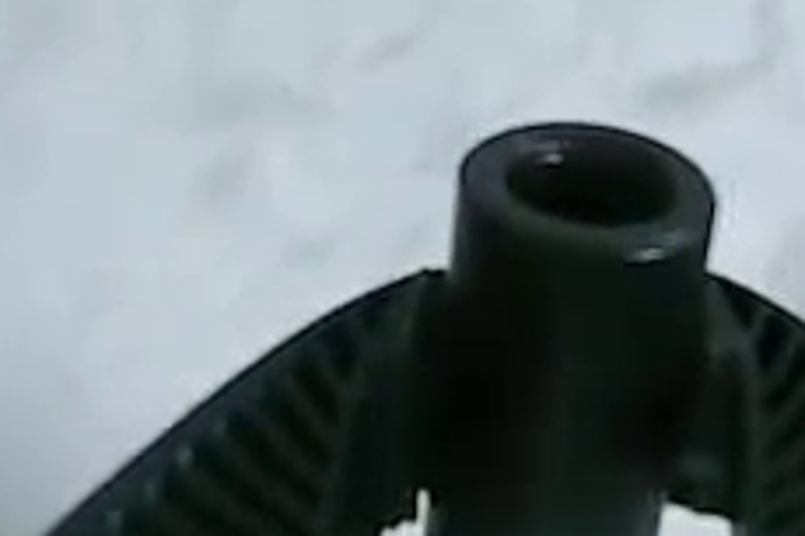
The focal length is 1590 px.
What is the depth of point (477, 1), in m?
0.278
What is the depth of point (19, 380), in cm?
26.1
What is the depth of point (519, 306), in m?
0.115
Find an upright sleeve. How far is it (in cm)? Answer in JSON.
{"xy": [568, 425], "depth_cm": 11.8}
